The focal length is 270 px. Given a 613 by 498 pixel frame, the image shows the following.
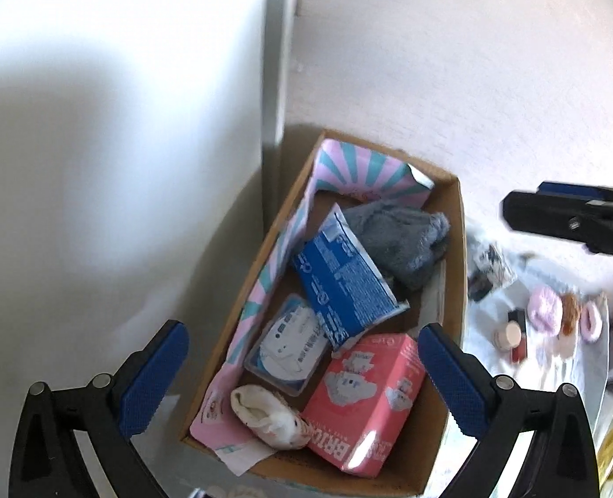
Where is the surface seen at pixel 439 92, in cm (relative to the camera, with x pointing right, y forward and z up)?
(13.7, 22.4, 16.4)

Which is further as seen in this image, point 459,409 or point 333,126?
point 333,126

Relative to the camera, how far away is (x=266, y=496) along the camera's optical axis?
21.2 cm

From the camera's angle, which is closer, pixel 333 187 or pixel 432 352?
pixel 432 352

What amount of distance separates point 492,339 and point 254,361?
329mm

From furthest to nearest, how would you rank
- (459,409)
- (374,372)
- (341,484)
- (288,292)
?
(288,292), (374,372), (341,484), (459,409)

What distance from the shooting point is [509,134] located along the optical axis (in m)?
0.223

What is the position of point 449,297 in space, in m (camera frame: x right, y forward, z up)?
(0.133, 0.225, -0.043)

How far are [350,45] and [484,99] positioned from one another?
148mm

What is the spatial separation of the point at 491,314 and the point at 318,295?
27.7 cm

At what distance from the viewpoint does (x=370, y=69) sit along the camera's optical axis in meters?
0.230

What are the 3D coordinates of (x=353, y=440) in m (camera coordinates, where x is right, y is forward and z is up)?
(0.036, 0.164, -0.142)

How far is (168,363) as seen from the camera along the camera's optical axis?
8.6 centimetres

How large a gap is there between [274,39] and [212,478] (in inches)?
18.25

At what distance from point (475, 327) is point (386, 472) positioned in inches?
9.45

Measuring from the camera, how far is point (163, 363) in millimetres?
81

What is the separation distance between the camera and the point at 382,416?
0.173 meters

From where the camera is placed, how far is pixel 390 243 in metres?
0.263

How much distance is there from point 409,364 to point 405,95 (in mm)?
262

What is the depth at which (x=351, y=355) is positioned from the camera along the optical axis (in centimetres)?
23.8

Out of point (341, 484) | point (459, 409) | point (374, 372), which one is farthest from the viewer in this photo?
point (374, 372)

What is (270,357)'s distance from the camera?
0.256 m
